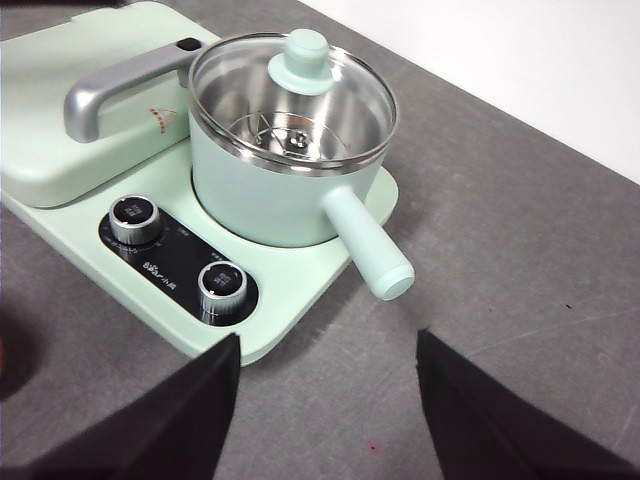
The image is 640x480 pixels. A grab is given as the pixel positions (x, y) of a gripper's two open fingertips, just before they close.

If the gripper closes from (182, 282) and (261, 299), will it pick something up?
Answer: Yes

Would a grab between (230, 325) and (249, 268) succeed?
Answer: No

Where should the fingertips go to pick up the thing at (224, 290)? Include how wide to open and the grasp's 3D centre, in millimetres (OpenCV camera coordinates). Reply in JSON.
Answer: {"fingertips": [[181, 288], [260, 295]], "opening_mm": 55, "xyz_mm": [-75, 38, 319]}

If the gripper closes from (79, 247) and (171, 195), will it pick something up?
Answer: No

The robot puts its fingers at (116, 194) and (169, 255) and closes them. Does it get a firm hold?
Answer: Yes

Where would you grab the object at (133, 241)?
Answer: [[105, 239], [164, 213]]

